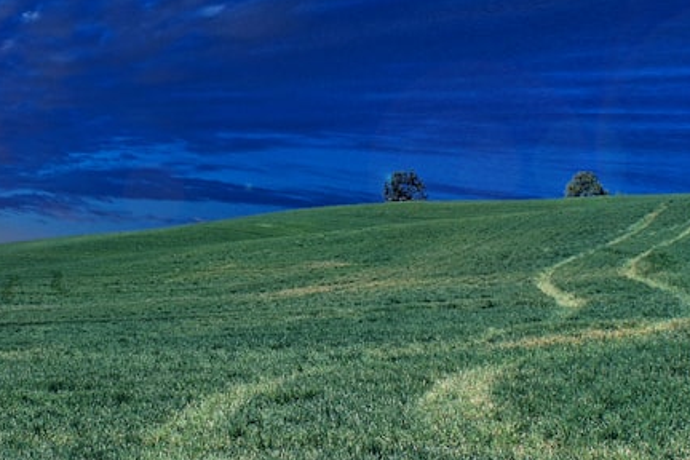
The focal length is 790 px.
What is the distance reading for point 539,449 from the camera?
33.8ft

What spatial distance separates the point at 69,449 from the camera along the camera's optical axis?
1006 centimetres

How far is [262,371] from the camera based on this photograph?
17.3 metres

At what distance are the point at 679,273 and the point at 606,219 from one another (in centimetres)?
2798

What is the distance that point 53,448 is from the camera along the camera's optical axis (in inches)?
399

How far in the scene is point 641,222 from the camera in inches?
2520

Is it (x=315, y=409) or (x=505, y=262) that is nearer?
(x=315, y=409)

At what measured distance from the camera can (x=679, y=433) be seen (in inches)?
425

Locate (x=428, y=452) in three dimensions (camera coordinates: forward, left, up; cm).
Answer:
(980, -95, -265)

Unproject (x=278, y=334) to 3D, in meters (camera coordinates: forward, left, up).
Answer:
(24.90, 2.16, -3.26)

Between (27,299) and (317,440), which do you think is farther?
(27,299)

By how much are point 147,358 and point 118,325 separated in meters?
11.4

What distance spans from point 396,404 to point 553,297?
2151 centimetres

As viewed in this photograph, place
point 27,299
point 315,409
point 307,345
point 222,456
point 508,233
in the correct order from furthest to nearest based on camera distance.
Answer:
point 508,233 > point 27,299 > point 307,345 > point 315,409 > point 222,456

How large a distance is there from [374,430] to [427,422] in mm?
1018

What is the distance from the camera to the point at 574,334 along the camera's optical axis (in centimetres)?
2154

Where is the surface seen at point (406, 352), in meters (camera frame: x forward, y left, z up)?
(19.58, -1.39, -2.93)

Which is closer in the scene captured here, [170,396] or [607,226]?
[170,396]

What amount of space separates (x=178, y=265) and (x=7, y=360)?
40.1 meters

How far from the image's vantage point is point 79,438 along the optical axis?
10.8 m

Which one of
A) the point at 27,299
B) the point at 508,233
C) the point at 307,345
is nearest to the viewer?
the point at 307,345

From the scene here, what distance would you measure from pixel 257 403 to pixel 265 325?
1501 cm

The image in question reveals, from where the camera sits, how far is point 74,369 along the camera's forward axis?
18.1 meters
